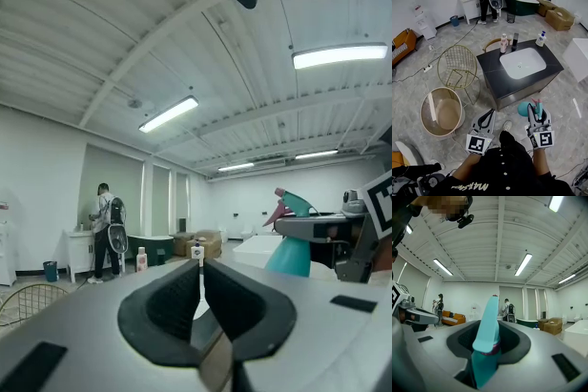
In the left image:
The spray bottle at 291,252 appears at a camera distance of 0.18 metres.
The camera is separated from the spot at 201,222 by 5.02 metres.
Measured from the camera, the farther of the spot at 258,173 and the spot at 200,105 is the spot at 258,173.
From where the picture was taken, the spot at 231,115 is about 2.31 metres away.
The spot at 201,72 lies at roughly 1.42 metres from the camera.
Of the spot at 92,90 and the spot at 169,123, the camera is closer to the spot at 92,90.
